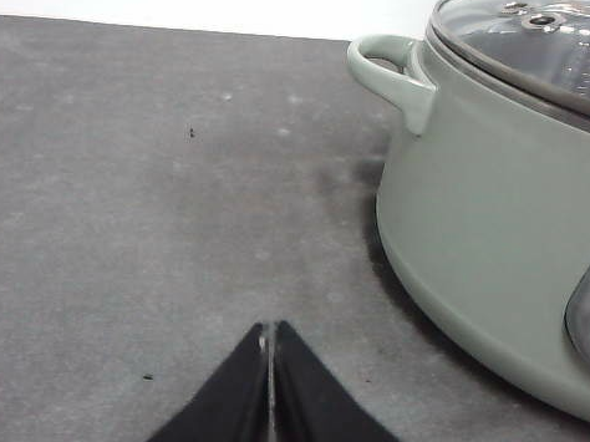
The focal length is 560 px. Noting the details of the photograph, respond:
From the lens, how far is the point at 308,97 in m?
0.553

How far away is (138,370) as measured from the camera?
0.854ft

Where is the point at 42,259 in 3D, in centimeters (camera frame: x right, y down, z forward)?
(-14.1, 2.2, 31.5)

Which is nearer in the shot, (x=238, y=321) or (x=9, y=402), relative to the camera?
(x=9, y=402)

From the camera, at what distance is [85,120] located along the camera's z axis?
18.21 inches

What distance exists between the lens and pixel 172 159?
0.423 metres

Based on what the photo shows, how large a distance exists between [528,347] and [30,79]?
1.584 ft

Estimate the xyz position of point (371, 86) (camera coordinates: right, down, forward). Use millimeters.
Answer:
(36, -64, 266)

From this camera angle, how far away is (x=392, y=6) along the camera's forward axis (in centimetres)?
71.8

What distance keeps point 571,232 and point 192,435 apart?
0.170 metres

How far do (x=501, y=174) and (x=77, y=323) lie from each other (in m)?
0.208

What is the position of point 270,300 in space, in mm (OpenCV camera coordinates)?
(-13, 43, 308)

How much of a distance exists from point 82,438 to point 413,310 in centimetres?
17.7

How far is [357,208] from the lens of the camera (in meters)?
0.394

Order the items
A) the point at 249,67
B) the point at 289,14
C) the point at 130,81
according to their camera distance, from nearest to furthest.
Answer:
the point at 130,81 < the point at 249,67 < the point at 289,14

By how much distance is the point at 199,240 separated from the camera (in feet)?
1.132

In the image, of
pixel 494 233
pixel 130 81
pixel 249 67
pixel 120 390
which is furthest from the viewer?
pixel 249 67

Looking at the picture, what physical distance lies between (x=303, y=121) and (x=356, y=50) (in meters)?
0.230

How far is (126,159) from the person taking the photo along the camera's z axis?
0.416 m

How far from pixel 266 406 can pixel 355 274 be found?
22.8cm

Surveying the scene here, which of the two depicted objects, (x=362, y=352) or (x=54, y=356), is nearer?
(x=54, y=356)

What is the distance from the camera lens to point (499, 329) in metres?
0.241

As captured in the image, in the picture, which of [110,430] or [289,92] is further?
[289,92]
